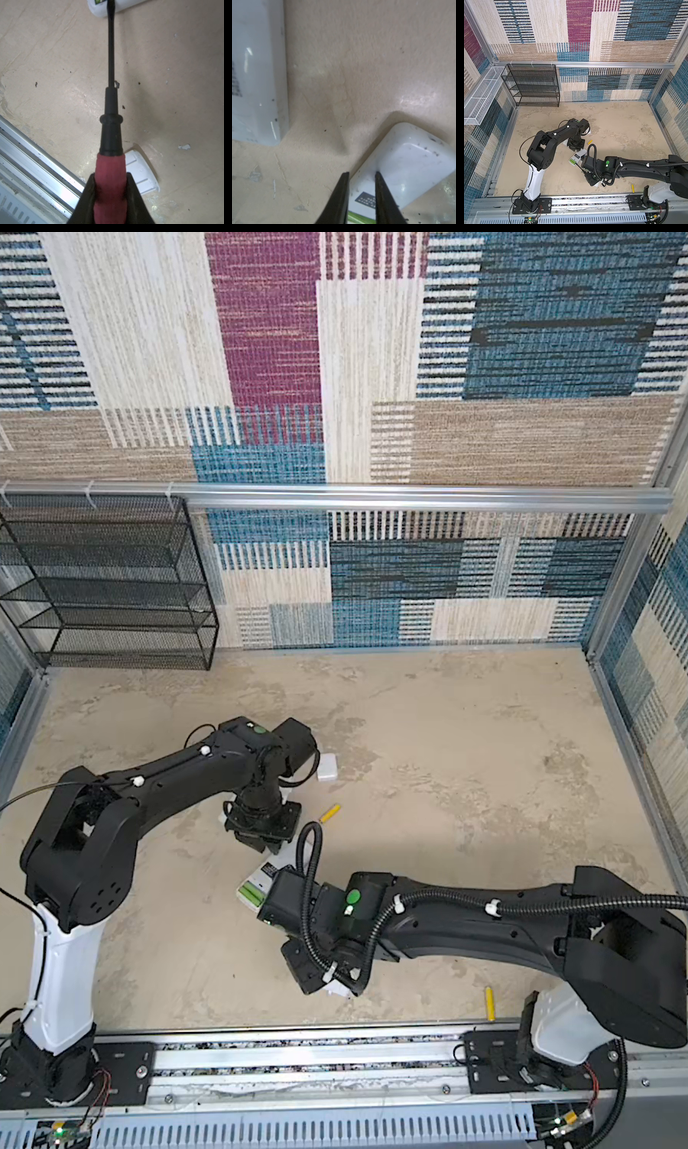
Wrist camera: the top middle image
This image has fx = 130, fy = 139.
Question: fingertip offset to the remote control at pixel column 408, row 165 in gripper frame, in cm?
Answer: 3.2 centimeters right, 1.9 centimeters up, 0.3 centimeters back

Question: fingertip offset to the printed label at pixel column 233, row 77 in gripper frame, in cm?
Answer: 5.7 centimeters left, 7.4 centimeters up, 0.5 centimeters back

